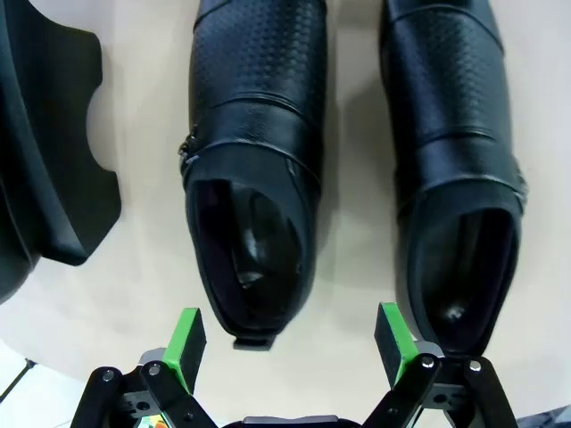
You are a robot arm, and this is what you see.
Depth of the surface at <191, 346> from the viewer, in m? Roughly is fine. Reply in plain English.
The surface at <191, 346> lies at roughly 0.12 meters from the camera.
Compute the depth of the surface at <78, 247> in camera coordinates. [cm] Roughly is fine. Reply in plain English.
The depth of the surface at <78, 247> is 22 centimeters.
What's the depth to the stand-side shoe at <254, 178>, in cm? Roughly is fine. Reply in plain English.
The stand-side shoe at <254, 178> appears at a camera distance of 14 centimeters.
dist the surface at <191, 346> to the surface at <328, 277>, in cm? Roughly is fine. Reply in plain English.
The distance from the surface at <191, 346> to the surface at <328, 277> is 17 centimeters.
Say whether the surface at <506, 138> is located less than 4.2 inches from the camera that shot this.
Nope.
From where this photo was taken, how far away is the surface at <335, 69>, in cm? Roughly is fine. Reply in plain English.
Along the camera's viewing axis, the surface at <335, 69> is 20 centimeters out.
